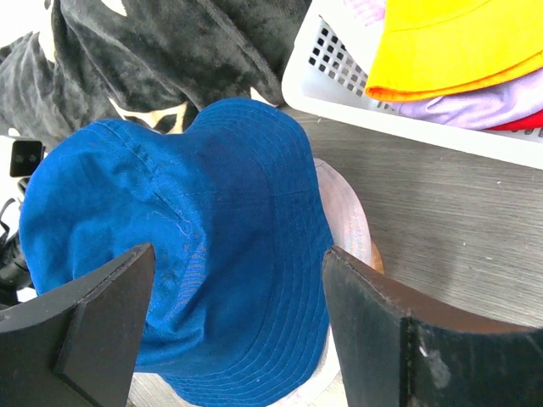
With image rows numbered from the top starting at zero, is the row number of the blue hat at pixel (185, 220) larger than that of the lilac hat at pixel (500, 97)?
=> yes
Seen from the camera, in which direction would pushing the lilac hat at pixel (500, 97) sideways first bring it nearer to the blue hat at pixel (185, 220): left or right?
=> left
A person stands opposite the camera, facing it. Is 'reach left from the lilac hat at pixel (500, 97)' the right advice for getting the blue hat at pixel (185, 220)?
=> no
